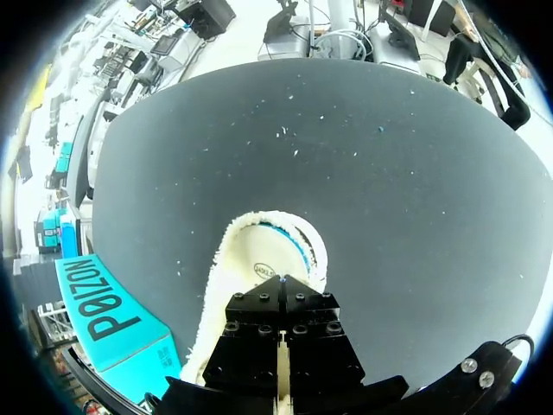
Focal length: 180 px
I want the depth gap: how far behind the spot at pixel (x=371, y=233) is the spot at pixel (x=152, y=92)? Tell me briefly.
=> The spot at pixel (x=152, y=92) is farther by 41.6 inches.
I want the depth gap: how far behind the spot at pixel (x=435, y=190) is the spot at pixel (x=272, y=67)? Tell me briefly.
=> The spot at pixel (x=272, y=67) is farther by 1.6 inches.
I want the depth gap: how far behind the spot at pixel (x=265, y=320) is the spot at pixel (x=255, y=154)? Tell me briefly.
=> The spot at pixel (x=255, y=154) is farther by 3.4 inches.
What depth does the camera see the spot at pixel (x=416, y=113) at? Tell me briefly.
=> I'd say 4.6 inches.
